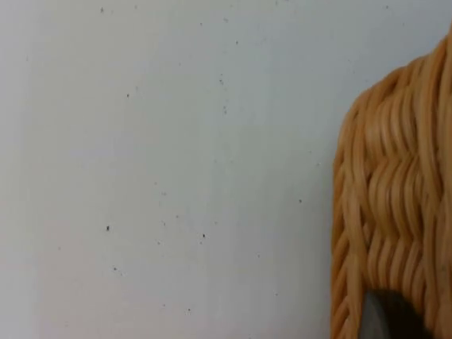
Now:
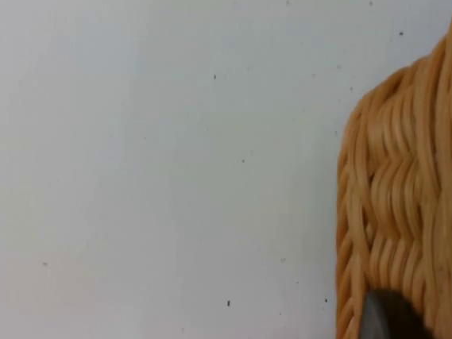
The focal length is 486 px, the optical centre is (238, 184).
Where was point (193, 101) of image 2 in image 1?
[87, 35]
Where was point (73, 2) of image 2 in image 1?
out of view
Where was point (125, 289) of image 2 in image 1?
[6, 206]
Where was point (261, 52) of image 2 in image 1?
out of view
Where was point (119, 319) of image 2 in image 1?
out of view
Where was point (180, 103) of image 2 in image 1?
[73, 36]
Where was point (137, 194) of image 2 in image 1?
[23, 117]
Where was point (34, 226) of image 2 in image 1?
out of view
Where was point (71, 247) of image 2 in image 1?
out of view
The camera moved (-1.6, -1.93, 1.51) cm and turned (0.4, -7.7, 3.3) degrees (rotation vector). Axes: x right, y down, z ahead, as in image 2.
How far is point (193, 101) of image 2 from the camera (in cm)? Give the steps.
In image 1: (87, 35)
Lens distortion: small
Corrected for the turn = (87, 35) rotated by (-0.4, 7.7, -3.3) degrees = (149, 50)
Disparity in y = 50 − 101 = -51 px
Pixels from centre = 50 − 184 = -134 px
Depth = (focal length × move down − pixels from centre × move ahead) ÷ disparity = (486 × (-1.93) − (-134) × 1.51) ÷ (-51) = (-937.98 − (-202.34)) ÷ (-51) = -735.64 ÷ (-51) = 14.4 cm
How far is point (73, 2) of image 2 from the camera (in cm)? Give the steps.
In image 1: out of view, so can't triangulate
Depth ≈ 13.6 cm
